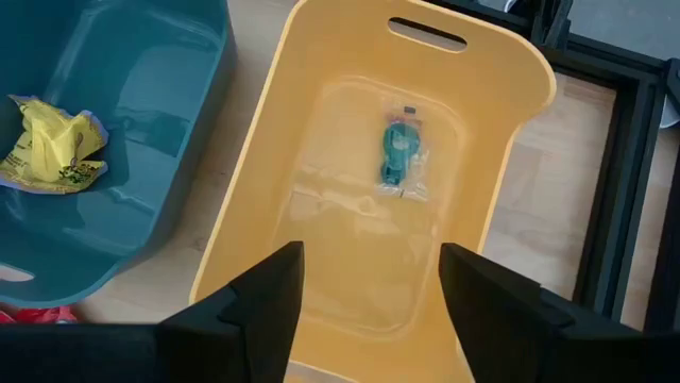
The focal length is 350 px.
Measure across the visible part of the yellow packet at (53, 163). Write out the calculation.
True size ≈ 5.6 cm
Endpoints: (48, 194), (62, 110)
Size in pixels = √((62 - 48)² + (194 - 110)²) = 85 px
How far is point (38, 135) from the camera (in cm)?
20.8
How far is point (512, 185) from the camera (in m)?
0.25
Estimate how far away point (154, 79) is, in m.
0.24
